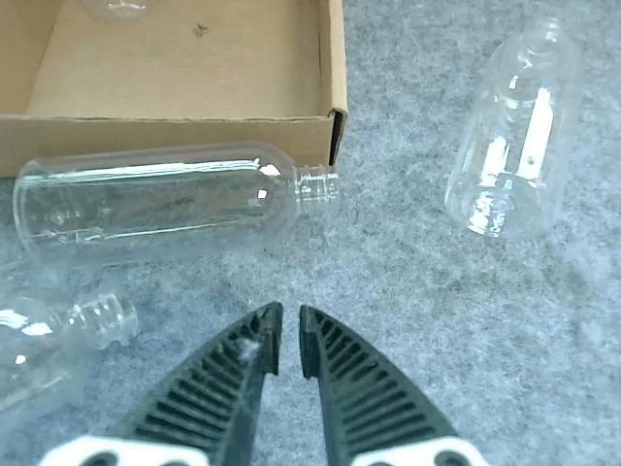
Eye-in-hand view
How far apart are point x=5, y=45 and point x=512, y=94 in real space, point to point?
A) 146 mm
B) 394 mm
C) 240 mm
C
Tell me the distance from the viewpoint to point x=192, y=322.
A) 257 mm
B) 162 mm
B
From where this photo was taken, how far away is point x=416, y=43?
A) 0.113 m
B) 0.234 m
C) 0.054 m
B
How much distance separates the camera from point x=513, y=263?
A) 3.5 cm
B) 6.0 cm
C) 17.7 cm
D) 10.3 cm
C
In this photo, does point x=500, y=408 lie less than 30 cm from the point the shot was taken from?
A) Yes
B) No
A
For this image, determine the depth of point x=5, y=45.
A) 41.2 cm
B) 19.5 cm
B
